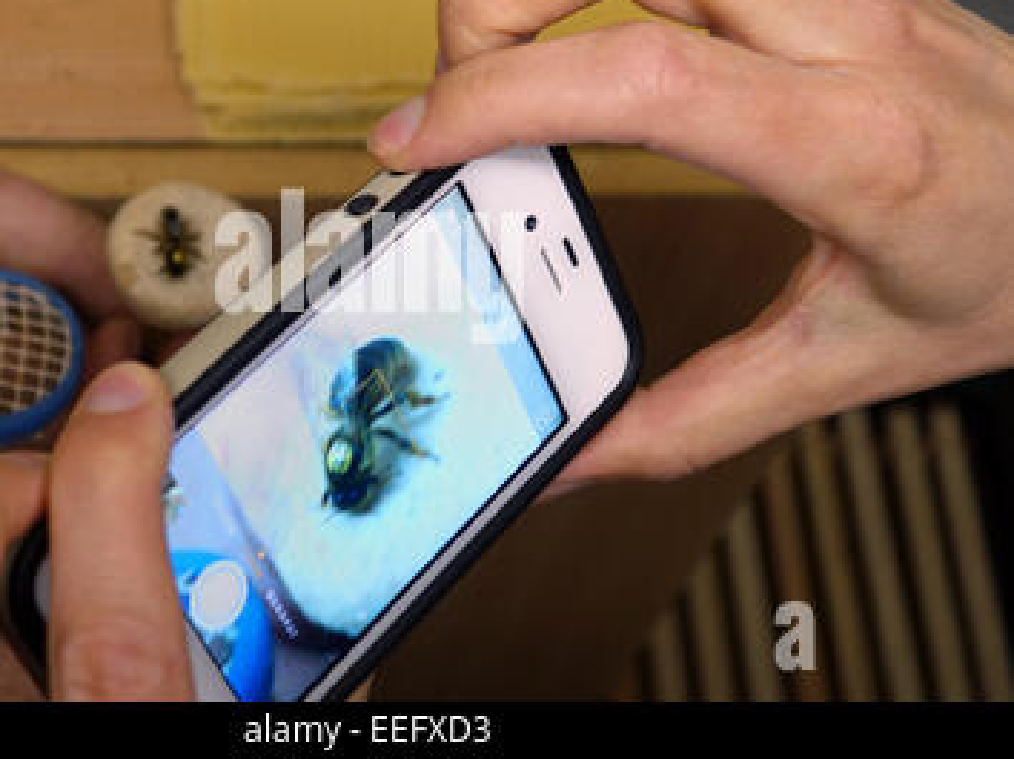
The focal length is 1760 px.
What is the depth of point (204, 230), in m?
0.293
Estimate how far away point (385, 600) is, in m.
0.301
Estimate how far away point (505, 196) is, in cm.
29.7
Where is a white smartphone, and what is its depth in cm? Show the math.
Pixel: (376, 419)
Endpoints: (38, 665), (582, 190)
Span in pixels = sqrt((582 - 38)^2 + (665 - 190)^2) = 722 px
Real span ≈ 12.2 cm
Depth = focal length * real span / span in pixels = 1760 * 12.2 / 722 = 29.7 cm
